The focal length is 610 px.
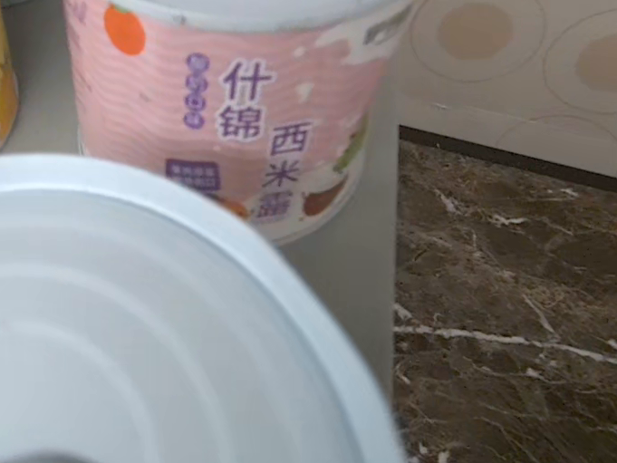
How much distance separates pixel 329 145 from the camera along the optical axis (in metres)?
0.126

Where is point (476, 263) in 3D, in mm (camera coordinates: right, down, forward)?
(130, 23, 606)

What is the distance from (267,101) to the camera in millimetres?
109

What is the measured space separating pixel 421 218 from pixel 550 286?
0.106m

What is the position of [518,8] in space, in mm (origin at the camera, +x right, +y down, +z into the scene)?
(167, -182, 607)

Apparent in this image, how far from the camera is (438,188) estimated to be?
2.125ft

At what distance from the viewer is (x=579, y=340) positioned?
22.98 inches

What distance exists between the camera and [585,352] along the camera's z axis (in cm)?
57.8

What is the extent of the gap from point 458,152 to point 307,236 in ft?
1.820

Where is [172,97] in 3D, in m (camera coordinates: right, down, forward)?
(-0.024, -0.022, 0.107)

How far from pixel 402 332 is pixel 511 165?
0.226 m

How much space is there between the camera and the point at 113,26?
9.9cm

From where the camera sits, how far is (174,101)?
0.107 m

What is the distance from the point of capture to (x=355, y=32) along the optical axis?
10.5cm

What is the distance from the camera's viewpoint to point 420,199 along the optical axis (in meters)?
0.636

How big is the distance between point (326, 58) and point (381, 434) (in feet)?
0.195
